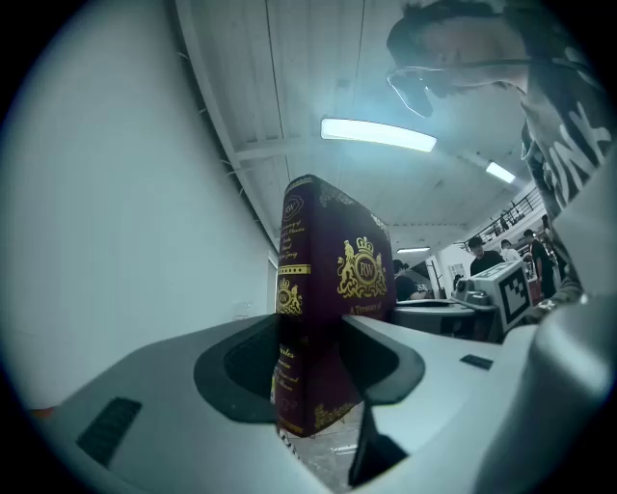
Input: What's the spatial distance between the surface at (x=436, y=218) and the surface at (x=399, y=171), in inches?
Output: 88 in.
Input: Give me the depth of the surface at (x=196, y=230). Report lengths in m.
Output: 1.03 m.
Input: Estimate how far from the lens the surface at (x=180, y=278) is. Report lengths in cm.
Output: 83 cm.
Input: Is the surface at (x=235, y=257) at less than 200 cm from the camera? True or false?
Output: True.
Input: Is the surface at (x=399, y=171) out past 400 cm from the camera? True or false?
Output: False.
